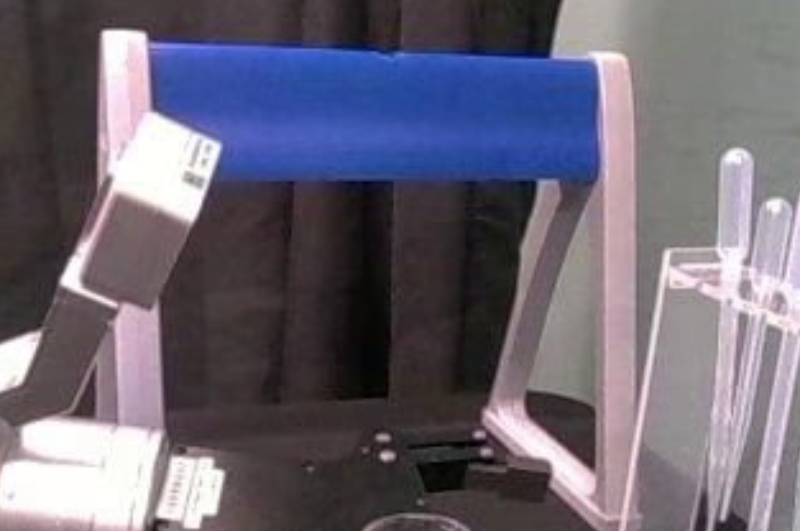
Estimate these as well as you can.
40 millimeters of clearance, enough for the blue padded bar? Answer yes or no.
No
